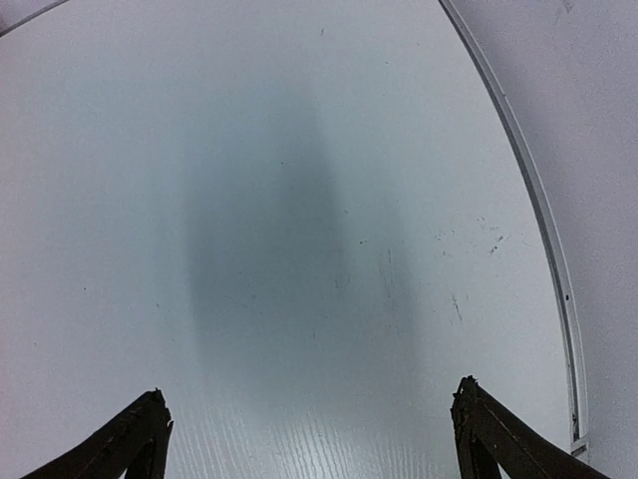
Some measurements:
Prompt: Measure the straight-line distance from the spot at pixel column 132, row 83 to the table near column 300, row 150.
[A] 176 millimetres [B] 104 millimetres [C] 62 millimetres
Response: A

Prompt: Of the spot at pixel column 148, row 432 and the spot at pixel column 95, row 357, which sits deeper in the scene?
[A] the spot at pixel column 148, row 432 [B] the spot at pixel column 95, row 357
Response: B

Prompt: Say how far the spot at pixel column 133, row 273 is from the spot at pixel column 226, row 160.
[A] 60 millimetres [B] 109 millimetres
Response: B

Prompt: which is nearer, the spot at pixel column 346, row 416 or the table near column 300, row 150
[A] the spot at pixel column 346, row 416 [B] the table near column 300, row 150
Response: A

Prompt: Tell me the distance between the camera and the spot at pixel column 226, row 160.
[A] 80 millimetres [B] 245 millimetres [C] 45 millimetres [D] 140 millimetres
Response: B

Prompt: What's the camera depth reading for the spot at pixel column 356, row 142?
[A] 138 millimetres [B] 42 millimetres [C] 249 millimetres [D] 76 millimetres
Response: C

Prompt: Looking at this photo, is the spot at pixel column 132, row 83 or the spot at pixel column 133, row 273 farther from where the picture was taken?
[A] the spot at pixel column 133, row 273 [B] the spot at pixel column 132, row 83
Response: B

